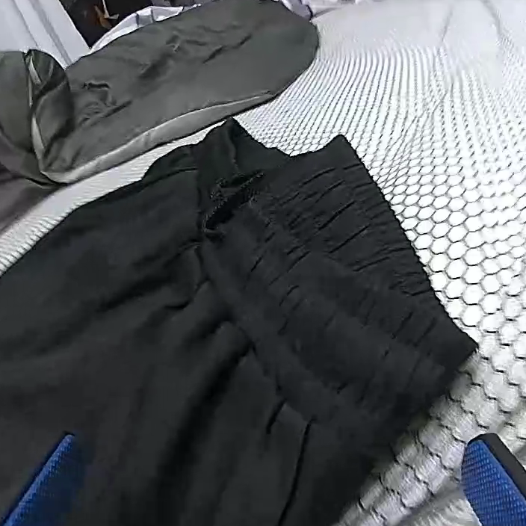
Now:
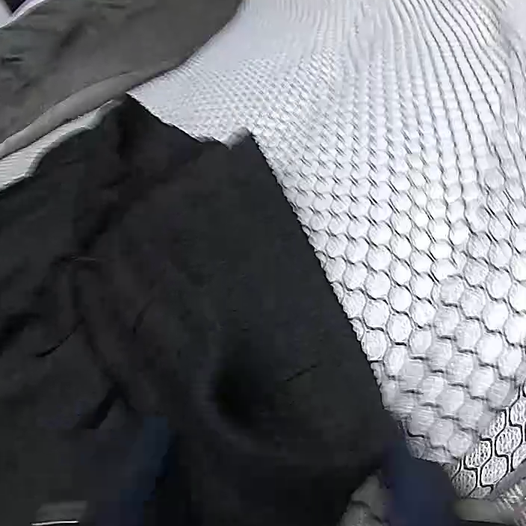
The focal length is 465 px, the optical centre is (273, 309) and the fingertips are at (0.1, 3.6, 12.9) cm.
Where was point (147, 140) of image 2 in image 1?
[258, 155]
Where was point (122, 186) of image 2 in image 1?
[244, 184]
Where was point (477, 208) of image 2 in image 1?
out of view
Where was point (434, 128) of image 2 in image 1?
[505, 154]
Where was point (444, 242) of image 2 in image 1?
[517, 233]
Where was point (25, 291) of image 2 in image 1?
[153, 265]
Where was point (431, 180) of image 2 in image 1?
[506, 192]
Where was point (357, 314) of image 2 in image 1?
[440, 288]
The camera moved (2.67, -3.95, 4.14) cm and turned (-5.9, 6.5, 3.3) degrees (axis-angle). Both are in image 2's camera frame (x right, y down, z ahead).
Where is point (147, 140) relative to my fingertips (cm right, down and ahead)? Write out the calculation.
In image 1: (258, 155)
Lens distortion: too large to triangulate
Estimated depth ≈ 30.4 cm
Right of the camera ≈ -8.9 cm
Down from the camera ≈ -11.9 cm
From the fingertips = (right, down, depth) − fingertips = (-8.9, -11.9, 30.4) − (0.1, 3.6, 12.9) = (-9.0, -15.5, 17.5) cm
Between the fingers? no
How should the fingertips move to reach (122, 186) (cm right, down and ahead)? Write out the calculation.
In image 1: (244, 184)
Lens distortion: too large to triangulate
Estimated depth ≈ 27.3 cm
Right of the camera ≈ -9.4 cm
Down from the camera ≈ -7.7 cm
From the fingertips = (right, down, depth) − fingertips = (-9.4, -7.7, 27.3) − (0.1, 3.6, 12.9) = (-9.5, -11.3, 14.4) cm
Between the fingers? no
